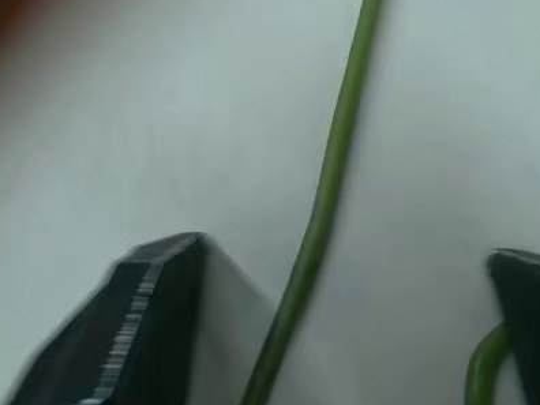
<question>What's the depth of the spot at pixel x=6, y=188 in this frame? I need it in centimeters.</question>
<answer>11.4cm</answer>
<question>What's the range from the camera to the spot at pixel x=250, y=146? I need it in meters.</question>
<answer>0.112m</answer>
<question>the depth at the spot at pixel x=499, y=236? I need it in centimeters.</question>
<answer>10.1cm</answer>
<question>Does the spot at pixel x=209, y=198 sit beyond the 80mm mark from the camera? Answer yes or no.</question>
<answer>Yes</answer>
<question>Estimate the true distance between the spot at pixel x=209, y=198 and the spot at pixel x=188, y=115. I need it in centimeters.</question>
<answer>2.0cm</answer>
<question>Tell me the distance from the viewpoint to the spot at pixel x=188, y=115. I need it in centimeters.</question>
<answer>11.6cm</answer>
